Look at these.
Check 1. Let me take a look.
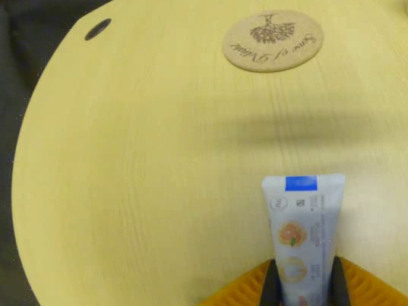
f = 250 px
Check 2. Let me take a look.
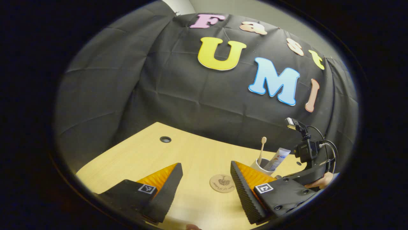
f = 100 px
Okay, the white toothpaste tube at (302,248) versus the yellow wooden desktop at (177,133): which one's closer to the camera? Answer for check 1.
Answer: The white toothpaste tube
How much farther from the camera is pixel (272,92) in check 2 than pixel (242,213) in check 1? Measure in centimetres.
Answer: 48 cm
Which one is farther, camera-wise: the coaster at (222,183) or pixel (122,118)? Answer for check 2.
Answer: Pixel (122,118)
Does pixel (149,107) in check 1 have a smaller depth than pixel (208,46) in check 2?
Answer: Yes
